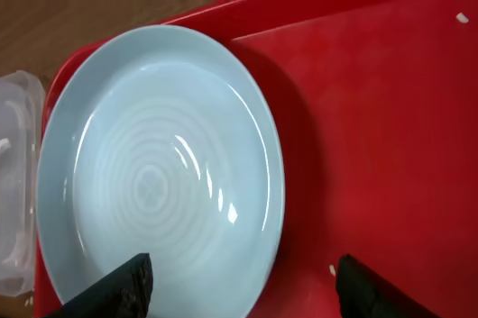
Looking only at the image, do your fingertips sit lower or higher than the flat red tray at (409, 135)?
lower
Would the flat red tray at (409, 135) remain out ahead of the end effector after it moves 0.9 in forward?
yes
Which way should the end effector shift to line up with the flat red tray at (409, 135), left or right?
right
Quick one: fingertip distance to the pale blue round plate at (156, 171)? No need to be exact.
4 in
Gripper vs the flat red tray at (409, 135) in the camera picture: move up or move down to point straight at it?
up
